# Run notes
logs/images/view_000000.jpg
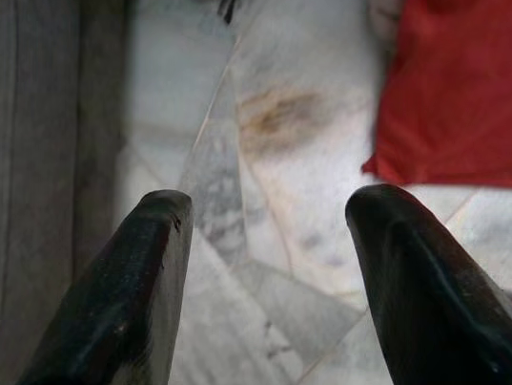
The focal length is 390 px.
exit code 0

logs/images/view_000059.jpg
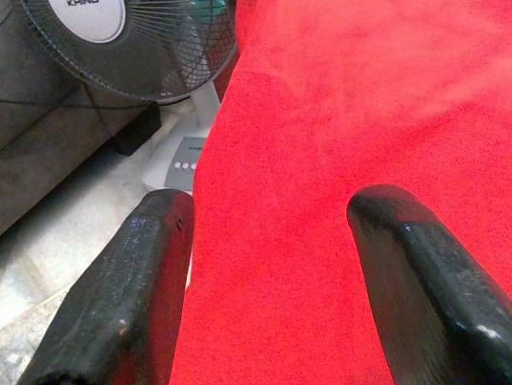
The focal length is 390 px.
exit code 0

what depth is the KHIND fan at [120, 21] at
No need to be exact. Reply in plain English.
Its depth is about 437 millimetres.
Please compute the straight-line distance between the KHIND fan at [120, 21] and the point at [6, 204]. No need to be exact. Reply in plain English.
Best guess: 400 millimetres.
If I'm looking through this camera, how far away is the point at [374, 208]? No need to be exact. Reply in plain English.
The camera is 91 millimetres from the point at [374, 208].
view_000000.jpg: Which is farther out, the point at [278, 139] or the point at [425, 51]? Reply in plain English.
Looks like the point at [278, 139].
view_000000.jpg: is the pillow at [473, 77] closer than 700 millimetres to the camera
yes
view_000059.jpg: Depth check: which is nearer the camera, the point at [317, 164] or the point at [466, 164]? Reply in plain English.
That would be the point at [466, 164].
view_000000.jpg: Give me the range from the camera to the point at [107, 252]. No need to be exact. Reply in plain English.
Maybe 67 millimetres.
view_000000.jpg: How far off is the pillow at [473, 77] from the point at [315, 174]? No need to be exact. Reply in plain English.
Estimated: 280 millimetres.
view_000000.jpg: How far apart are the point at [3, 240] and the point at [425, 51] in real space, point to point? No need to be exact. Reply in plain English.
499 millimetres
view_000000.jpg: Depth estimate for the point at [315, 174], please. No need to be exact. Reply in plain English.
Close to 649 millimetres.
